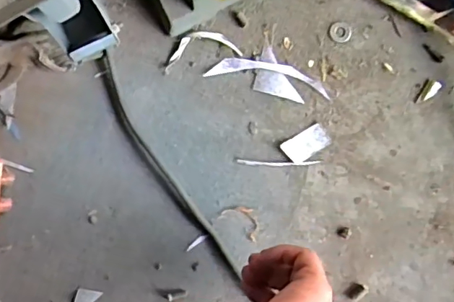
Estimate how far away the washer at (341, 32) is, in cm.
50.8
